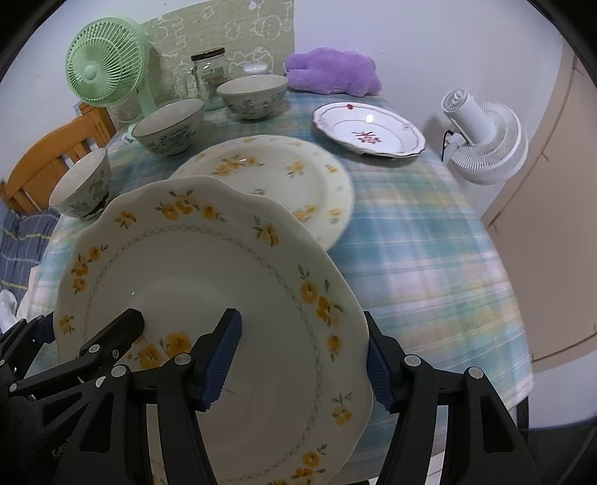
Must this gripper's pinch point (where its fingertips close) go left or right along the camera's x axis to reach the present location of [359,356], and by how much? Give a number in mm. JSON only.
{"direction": "right", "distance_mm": 26}

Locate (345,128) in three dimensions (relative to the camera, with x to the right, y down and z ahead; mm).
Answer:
(80, -208, 329)

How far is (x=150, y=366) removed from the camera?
0.113m

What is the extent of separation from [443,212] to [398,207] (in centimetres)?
6.7

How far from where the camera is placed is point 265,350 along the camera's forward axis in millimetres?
113

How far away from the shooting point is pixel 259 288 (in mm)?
117

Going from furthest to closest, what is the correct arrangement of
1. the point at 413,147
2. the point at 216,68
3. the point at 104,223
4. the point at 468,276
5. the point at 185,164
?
the point at 216,68 → the point at 413,147 → the point at 185,164 → the point at 468,276 → the point at 104,223

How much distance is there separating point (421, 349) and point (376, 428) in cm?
7.6

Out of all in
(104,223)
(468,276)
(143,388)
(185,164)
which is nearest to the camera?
(143,388)

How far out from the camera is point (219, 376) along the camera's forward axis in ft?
0.245

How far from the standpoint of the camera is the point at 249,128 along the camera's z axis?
34.2 cm

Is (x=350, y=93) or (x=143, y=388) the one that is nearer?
(x=143, y=388)

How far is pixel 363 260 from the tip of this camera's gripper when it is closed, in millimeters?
106

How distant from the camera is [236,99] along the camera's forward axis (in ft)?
0.959

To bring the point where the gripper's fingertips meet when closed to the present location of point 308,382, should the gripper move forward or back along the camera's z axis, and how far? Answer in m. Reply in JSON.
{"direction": "back", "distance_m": 0.027}

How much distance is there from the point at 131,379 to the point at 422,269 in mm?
237

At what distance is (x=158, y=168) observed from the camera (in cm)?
29.9

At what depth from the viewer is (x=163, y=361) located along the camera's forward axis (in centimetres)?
11.4

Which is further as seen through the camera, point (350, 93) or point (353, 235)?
point (350, 93)

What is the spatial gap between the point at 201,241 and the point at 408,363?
0.385 feet

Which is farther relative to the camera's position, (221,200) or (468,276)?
(468,276)

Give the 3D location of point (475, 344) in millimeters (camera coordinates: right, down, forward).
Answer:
(173, 86, 160)

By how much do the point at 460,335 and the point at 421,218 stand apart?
0.138 metres

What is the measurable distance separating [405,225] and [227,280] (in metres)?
0.196

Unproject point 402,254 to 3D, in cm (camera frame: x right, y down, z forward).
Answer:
(10.5, -0.1, 21.3)

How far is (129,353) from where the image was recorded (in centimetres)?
11.2

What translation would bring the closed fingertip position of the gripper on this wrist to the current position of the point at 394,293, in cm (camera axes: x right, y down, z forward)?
(8.7, -0.3, 6.3)
